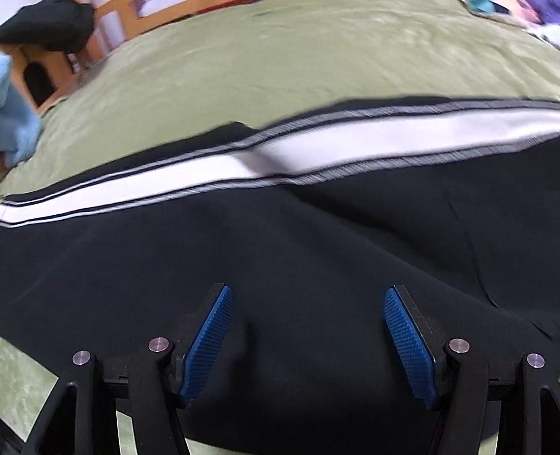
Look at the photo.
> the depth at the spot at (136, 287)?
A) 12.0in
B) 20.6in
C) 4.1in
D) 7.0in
D) 7.0in
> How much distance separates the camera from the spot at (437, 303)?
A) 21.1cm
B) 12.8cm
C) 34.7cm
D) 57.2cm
B) 12.8cm
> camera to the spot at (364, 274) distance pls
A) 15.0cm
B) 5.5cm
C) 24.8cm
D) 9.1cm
A) 15.0cm
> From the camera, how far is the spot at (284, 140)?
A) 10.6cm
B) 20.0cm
B) 20.0cm
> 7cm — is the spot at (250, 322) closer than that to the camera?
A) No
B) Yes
A) No
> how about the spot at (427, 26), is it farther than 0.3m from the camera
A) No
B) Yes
B) Yes
